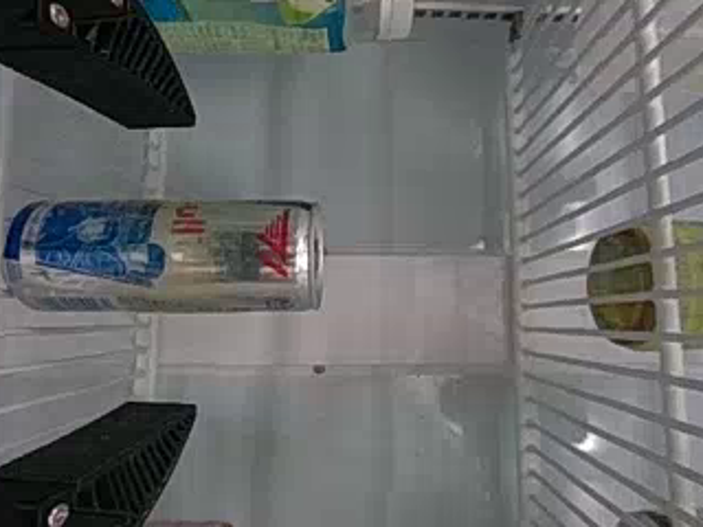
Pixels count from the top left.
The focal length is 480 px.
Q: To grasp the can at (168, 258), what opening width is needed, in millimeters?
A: ~48 mm.
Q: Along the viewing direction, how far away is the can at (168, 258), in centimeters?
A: ~20.0 cm.
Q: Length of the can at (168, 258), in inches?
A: ~5.2 in.
